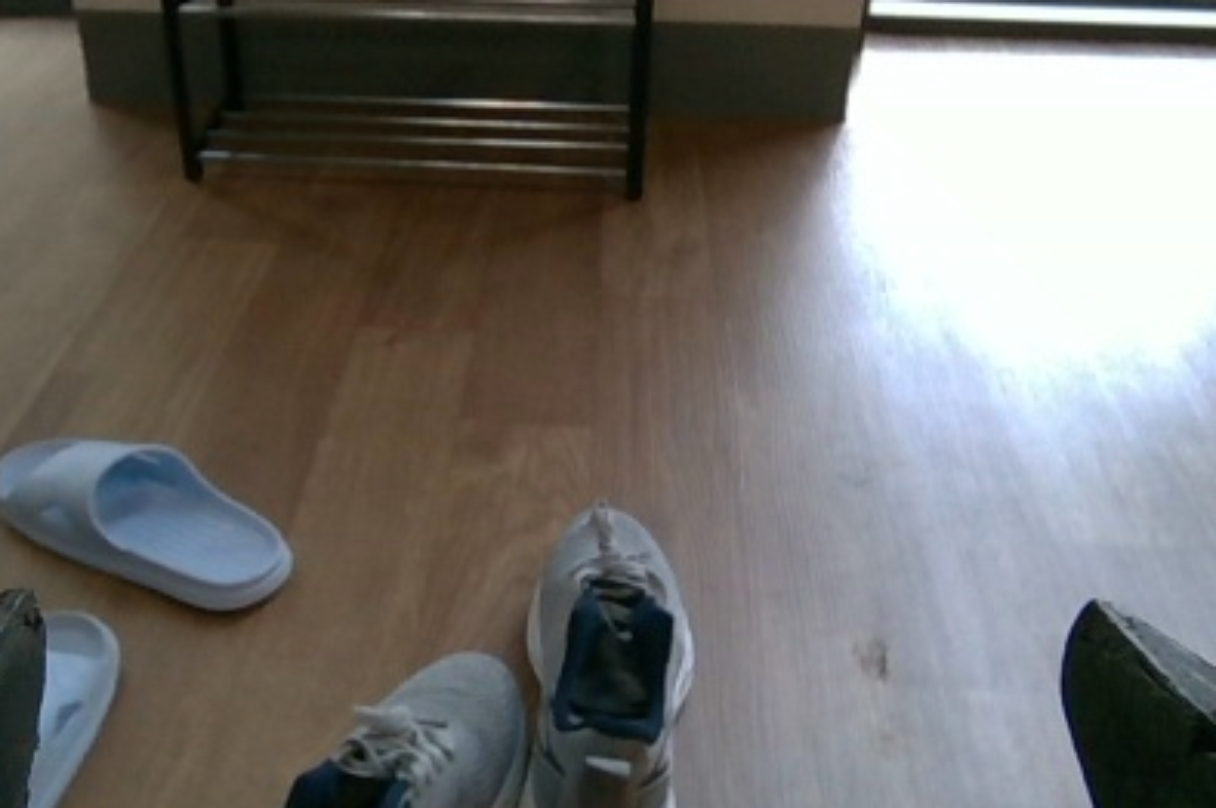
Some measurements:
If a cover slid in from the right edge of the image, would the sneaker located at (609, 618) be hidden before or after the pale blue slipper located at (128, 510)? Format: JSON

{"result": "before"}

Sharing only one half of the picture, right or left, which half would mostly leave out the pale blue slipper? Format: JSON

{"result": "right"}

